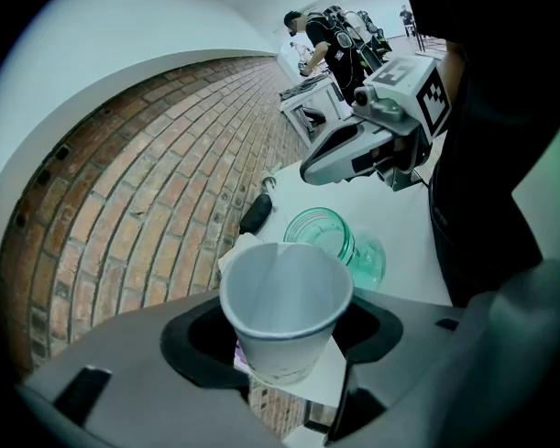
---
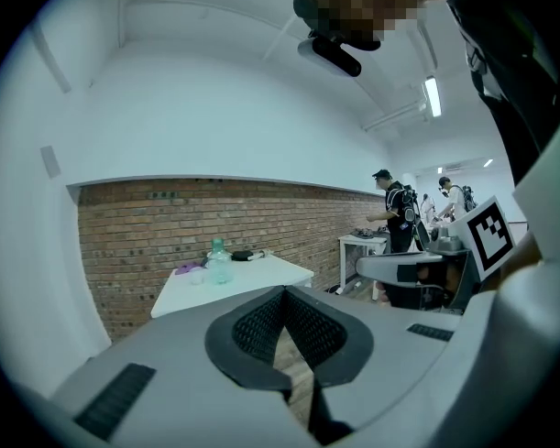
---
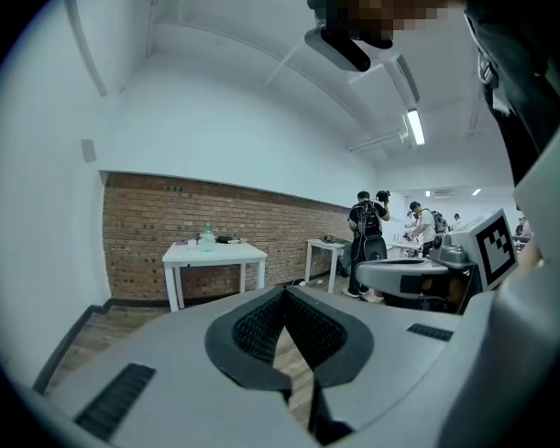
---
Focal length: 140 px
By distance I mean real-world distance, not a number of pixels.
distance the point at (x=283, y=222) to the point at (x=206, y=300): 145.9 centimetres
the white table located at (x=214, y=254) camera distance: 108.0 centimetres
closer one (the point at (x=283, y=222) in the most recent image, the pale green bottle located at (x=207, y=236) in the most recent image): the pale green bottle located at (x=207, y=236) in the most recent image
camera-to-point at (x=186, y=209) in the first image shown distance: 38.7 centimetres
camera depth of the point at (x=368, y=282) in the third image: 13.0 centimetres
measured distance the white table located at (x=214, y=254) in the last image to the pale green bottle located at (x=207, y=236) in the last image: 17.3 centimetres
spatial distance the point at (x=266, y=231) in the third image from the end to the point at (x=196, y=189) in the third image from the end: 28.9 centimetres
